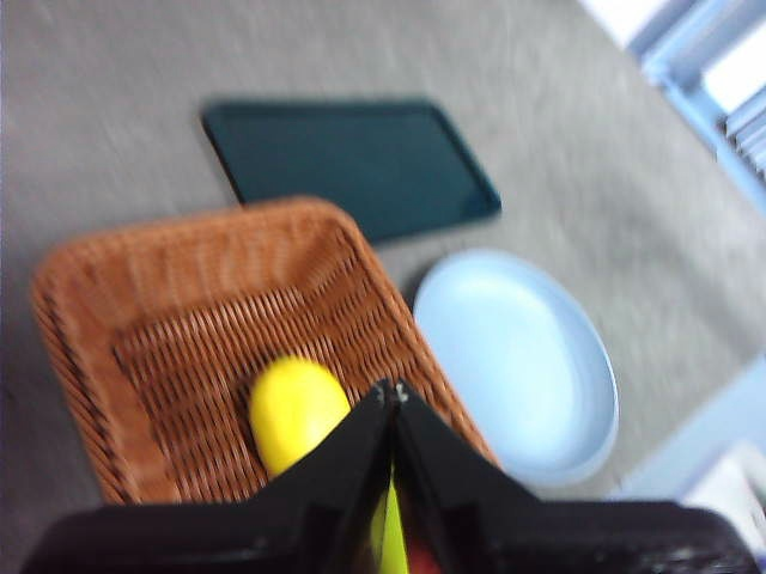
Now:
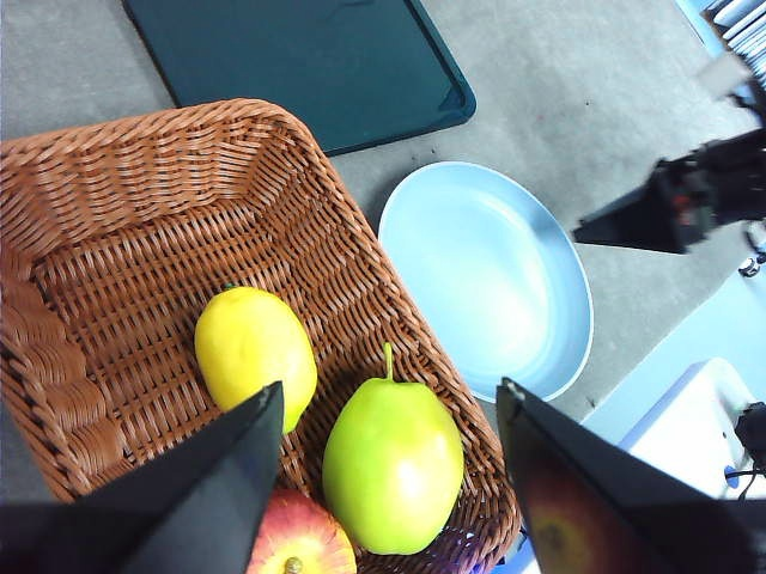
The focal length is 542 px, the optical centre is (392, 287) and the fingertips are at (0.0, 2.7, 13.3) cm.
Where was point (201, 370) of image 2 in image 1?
[254, 433]
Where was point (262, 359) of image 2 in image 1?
[310, 425]
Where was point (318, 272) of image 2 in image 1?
[359, 347]
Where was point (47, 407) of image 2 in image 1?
[124, 460]
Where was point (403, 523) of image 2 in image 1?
out of view
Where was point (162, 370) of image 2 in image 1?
[216, 433]
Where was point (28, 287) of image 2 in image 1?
[107, 356]
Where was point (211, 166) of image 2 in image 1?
[270, 256]
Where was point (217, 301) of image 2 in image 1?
[271, 371]
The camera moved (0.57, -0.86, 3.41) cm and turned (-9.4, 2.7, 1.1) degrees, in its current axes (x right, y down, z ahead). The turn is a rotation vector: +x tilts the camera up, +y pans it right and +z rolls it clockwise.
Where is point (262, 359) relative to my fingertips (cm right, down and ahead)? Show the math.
Match in image 1: (310, 425)
Lens distortion: small
Without the rotation = (310, 425) rotated by (9.4, -2.7, -1.1) degrees = (288, 336)
Disparity in x = 288 - 262 = 26 px
Pixels from centre = 288 - 392 = -104 px
Depth = (focal length * move right - pixels from centre * move ahead) / disparity = (542 * 0.57 - (-104) * 3.41) / 26 = (308.94 - (-354.64)) / 26 = 663.58 / 26 = 25.5 cm
Right of the camera = (x - centre x) * depth / focal length = (262 - 392) * 25.5 / 542 = -6.1 cm
Down from the camera = (y - centre y) * depth / focal length = (359 - 287) * 25.5 / 542 = 3.4 cm
Offset = (right, down, depth) - fingertips = (-6.1, 3.4, 25.5) - (0.0, 2.7, 13.3) = (-6.1, 0.7, 12.2) cm
Between the fingers? no
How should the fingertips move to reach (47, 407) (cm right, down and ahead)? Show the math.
Match in image 1: (124, 460)
Lens distortion: small
Without the rotation = (124, 460) rotated by (9.4, -2.7, -1.1) degrees = (105, 374)
Disparity in x = 105 - 47 = 58 px
Pixels from centre = 105 - 392 = -287 px
Depth = (focal length * move right - pixels from centre * move ahead) / disparity = (542 * 0.57 - (-287) * 3.41) / 58 = (308.94 - (-978.67)) / 58 = 1287.61 / 58 = 22.2 cm
Right of the camera = (x - centre x) * depth / focal length = (47 - 392) * 22.2 / 542 = -14.1 cm
Down from the camera = (y - centre y) * depth / focal length = (407 - 287) * 22.2 / 542 = 4.9 cm
Offset = (right, down, depth) - fingertips = (-14.1, 4.9, 22.2) - (0.0, 2.7, 13.3) = (-14.1, 2.2, 8.9) cm
Between the fingers? no
